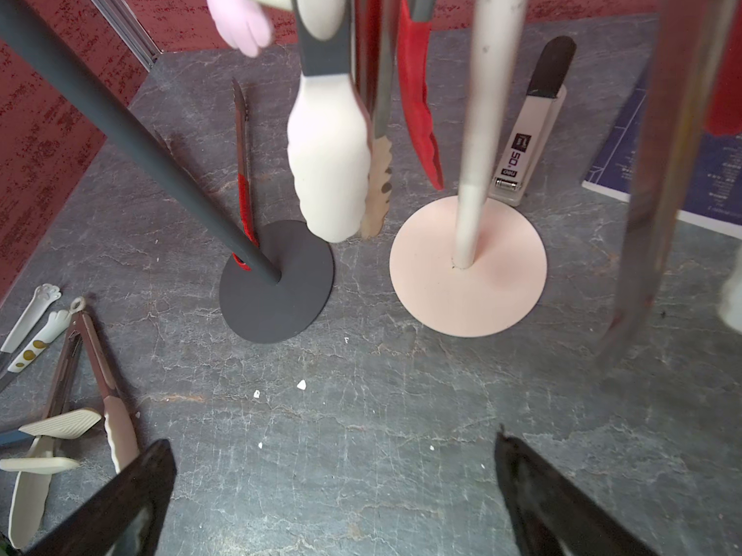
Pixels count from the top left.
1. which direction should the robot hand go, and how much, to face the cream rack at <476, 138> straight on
Right by 7.4 centimetres, up by 6.9 centimetres.
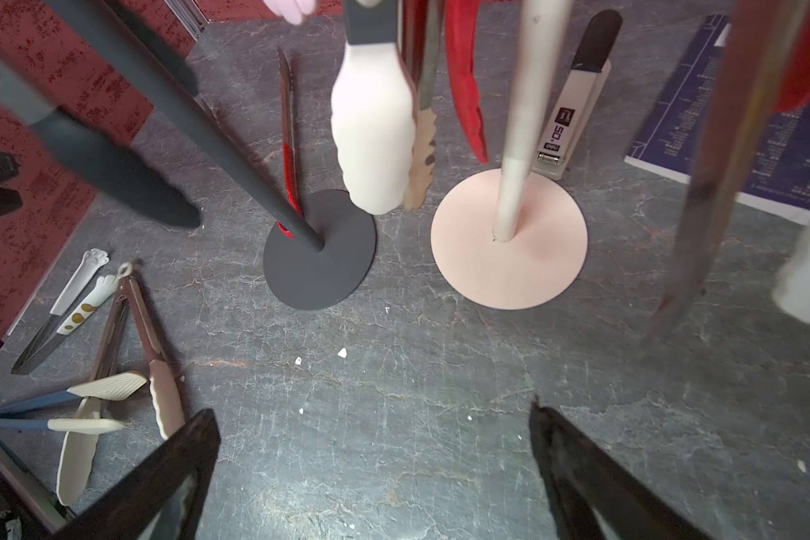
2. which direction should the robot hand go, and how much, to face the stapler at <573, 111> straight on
Right by 18.6 centimetres, up by 6.0 centimetres.
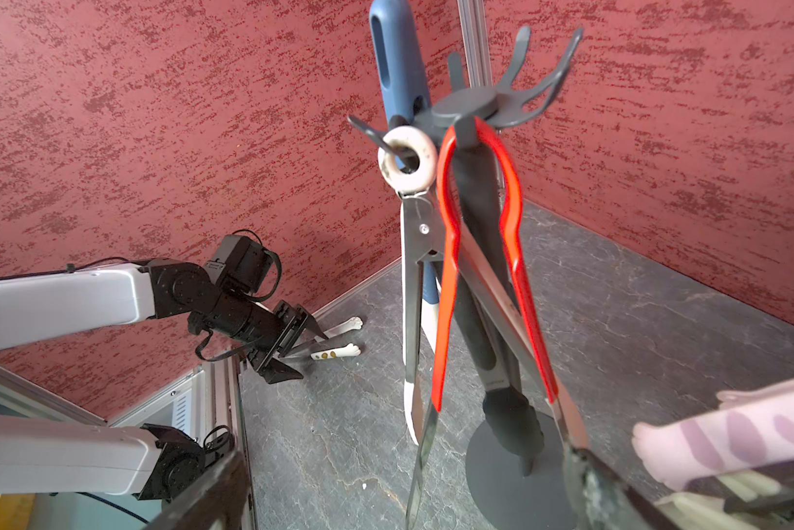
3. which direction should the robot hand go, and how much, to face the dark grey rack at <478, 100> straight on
Right by 2.9 centimetres, up by 9.1 centimetres.
